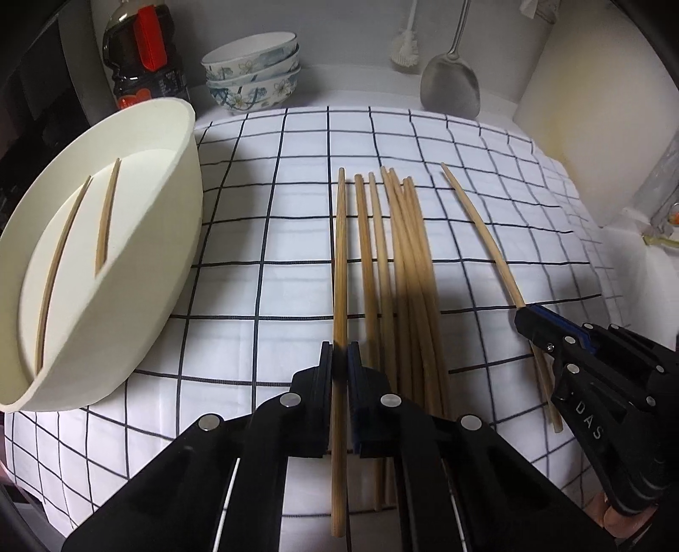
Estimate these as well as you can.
### Depth reading at the cream oval tray at (178, 221)?
[A] 7.2 cm
[B] 11.8 cm
[C] 4.4 cm
[D] 2.7 cm
B

### camera to the point at (420, 156) distance pls
[A] 10.7 cm
[B] 23.3 cm
B

### How far off is the point at (550, 314) from whoever took this picture?
[A] 7.0 cm
[B] 35.5 cm
[C] 12.1 cm
[D] 20.7 cm
C

### Work out how far the point at (262, 251) is from the camera's viewpoint.
[A] 53.5 cm
[B] 9.7 cm
[C] 30.3 cm
[D] 17.2 cm
D

### What's the as-the-crow-flies distance from the point at (520, 404) to the cream oval tray at (178, 221)?
[A] 2.3 cm
[B] 23.6 cm
[C] 10.8 cm
[D] 5.0 cm
B

### Depth to the point at (341, 373), please.
[A] 12.4 cm
[B] 19.9 cm
A

### Give the 3D distance separating the point at (420, 156) and the point at (544, 199).
[A] 16.5 cm
[B] 10.5 cm
[C] 6.6 cm
A

### For this image, determine the depth of the point at (544, 199).
[A] 10.9 cm
[B] 47.9 cm
[C] 22.8 cm
[D] 5.2 cm
C

